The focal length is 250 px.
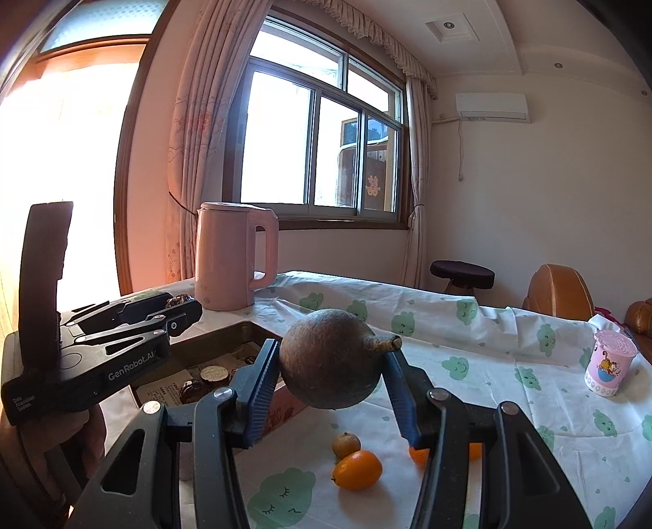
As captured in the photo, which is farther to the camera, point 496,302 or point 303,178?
point 496,302

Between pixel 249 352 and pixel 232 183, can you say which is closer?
pixel 249 352

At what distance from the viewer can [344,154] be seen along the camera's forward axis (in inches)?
69.64

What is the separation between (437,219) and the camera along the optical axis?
239.3 cm

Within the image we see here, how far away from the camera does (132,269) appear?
87.6 centimetres

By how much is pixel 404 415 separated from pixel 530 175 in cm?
263.4

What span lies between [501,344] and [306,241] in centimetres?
132.9

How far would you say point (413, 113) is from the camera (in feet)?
6.280

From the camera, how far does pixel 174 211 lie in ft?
2.948

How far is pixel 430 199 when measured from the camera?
7.898 ft

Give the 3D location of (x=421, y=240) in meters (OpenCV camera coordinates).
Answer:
(0.905, -0.391, 2.303)

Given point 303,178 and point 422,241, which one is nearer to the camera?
point 303,178

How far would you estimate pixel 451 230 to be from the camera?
2310 millimetres

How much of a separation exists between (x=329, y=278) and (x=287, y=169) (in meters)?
1.159

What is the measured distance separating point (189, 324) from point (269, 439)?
13.2 centimetres

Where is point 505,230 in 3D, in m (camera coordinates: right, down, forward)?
(1.683, -0.479, 1.916)

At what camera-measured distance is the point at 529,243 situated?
1.761 m

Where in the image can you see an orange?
[472,450]
